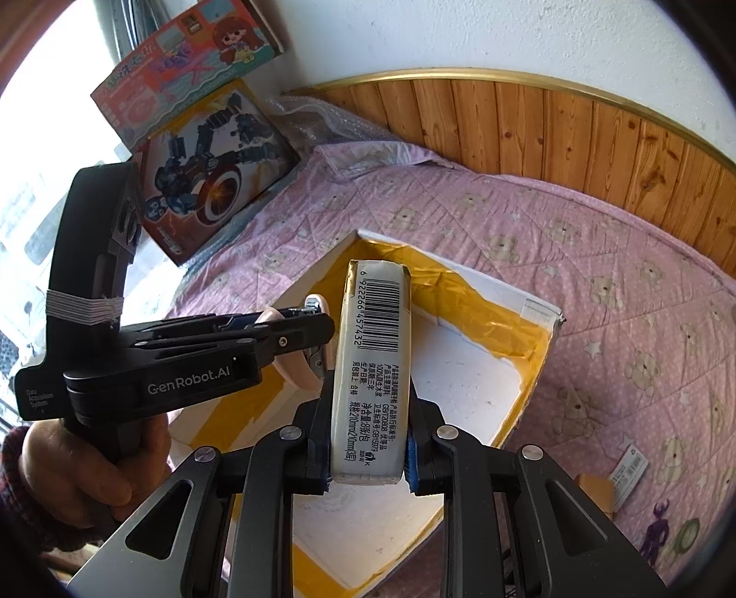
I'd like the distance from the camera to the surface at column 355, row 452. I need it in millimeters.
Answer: About 78 millimeters from the camera.
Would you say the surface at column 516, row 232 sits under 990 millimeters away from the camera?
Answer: yes
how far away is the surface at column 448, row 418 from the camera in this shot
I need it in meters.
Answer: It's roughly 0.270 meters from the lens.
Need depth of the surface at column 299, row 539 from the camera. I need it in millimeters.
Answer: Roughly 220 millimeters from the viewpoint.
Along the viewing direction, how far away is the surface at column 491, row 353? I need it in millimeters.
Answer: The surface at column 491, row 353 sits about 296 millimeters away.
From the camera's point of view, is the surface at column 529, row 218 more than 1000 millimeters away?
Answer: no
